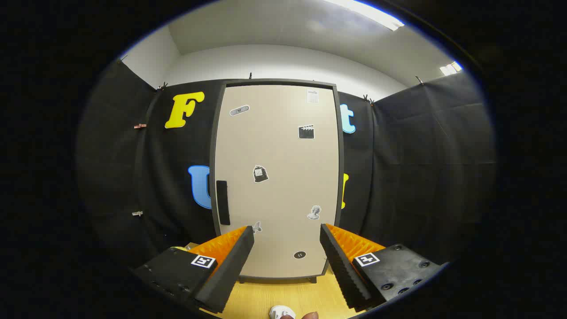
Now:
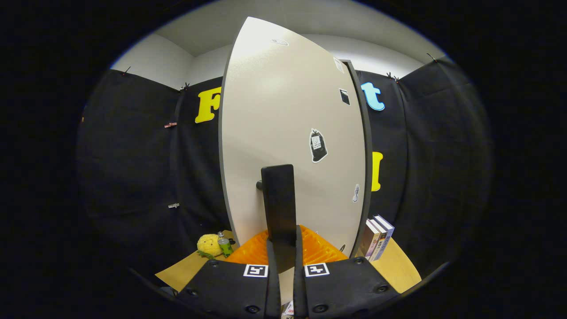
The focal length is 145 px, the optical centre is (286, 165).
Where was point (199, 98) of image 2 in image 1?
[173, 101]
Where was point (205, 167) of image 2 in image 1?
[173, 174]
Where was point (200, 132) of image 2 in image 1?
[169, 139]
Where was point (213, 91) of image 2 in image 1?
[189, 96]
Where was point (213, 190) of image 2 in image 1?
[179, 198]
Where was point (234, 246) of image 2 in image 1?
hidden
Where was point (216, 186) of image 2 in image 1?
[182, 194]
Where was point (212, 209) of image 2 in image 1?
[177, 217]
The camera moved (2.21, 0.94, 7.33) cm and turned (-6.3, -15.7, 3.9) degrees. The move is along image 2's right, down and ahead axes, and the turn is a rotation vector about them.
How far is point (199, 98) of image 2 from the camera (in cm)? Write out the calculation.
Match in image 1: (173, 101)
Lens distortion: too large to triangulate
Depth by eye ≈ 85.6 cm
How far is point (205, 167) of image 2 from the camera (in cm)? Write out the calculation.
Match in image 1: (173, 174)
Lens distortion: too large to triangulate
Depth by eye ≈ 86.2 cm
